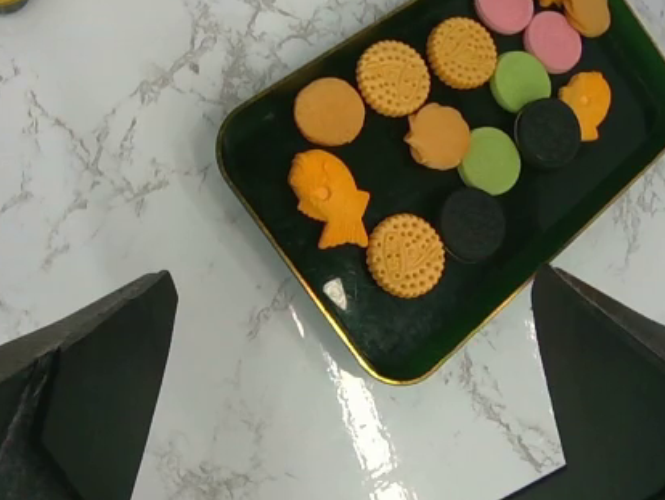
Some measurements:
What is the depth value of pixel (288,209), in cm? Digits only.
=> 36.0
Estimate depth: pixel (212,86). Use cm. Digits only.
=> 36.0
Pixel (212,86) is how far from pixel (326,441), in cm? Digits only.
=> 21.1
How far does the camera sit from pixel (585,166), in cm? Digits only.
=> 42.6
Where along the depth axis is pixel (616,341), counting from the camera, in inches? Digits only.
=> 3.9
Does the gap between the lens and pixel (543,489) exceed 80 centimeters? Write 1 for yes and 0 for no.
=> 0
